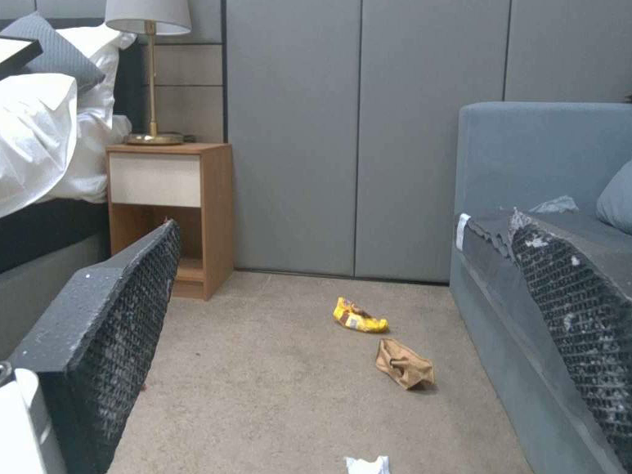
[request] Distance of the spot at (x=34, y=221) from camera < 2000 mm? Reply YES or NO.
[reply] YES
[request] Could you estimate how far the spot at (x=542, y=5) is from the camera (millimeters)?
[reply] Around 1254 mm
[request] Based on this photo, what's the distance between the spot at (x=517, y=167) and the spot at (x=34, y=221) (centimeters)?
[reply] Around 140.7 cm
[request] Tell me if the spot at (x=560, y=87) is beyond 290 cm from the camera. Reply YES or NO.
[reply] NO
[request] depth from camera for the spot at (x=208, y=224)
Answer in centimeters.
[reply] Around 136.3 cm
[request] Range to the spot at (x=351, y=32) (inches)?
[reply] Around 54.5 in
